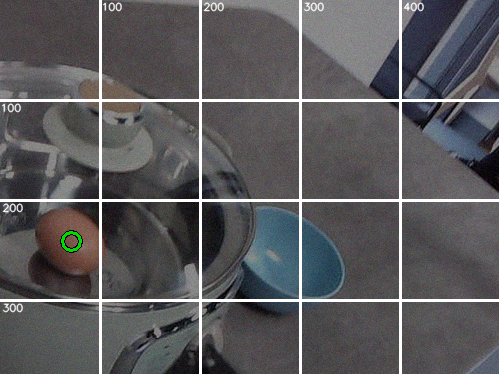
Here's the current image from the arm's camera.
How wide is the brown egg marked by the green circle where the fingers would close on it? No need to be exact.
about 5 cm
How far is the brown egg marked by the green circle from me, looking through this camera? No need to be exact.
about 38 cm
